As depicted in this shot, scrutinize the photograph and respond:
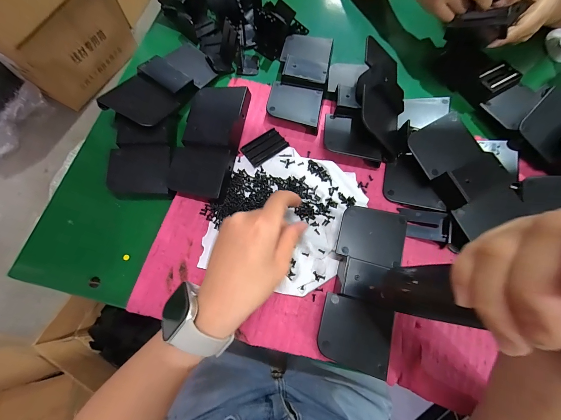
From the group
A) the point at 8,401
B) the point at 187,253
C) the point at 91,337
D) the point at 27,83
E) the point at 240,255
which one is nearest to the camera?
the point at 240,255

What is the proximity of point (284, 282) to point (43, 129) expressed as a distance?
1649 millimetres

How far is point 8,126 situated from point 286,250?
5.515 ft

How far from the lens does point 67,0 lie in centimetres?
101.3

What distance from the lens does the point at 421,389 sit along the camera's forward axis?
25.5 cm

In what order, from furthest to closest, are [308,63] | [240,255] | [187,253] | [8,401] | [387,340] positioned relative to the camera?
[8,401]
[308,63]
[187,253]
[387,340]
[240,255]

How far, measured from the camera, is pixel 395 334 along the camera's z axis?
283 millimetres

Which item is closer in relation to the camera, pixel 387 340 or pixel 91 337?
pixel 387 340

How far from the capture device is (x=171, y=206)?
1.064 feet

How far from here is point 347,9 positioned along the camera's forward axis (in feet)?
1.443

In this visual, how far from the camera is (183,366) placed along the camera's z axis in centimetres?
22.2

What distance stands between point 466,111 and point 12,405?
1029mm

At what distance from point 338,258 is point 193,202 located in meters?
0.185

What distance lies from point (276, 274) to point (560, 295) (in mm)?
174

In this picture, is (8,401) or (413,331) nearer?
(413,331)

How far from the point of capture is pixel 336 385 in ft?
1.450

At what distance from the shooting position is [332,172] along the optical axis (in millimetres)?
336

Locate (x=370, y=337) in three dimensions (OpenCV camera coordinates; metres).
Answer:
(0.088, 0.125, 0.262)

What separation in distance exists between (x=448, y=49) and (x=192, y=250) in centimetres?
48.5

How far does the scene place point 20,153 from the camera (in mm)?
1291

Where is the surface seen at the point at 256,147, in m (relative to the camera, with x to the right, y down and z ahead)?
(-0.031, -0.081, 0.346)

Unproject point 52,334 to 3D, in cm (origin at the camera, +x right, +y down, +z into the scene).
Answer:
(-64.5, 35.2, 75.6)

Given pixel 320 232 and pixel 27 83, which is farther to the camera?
pixel 27 83
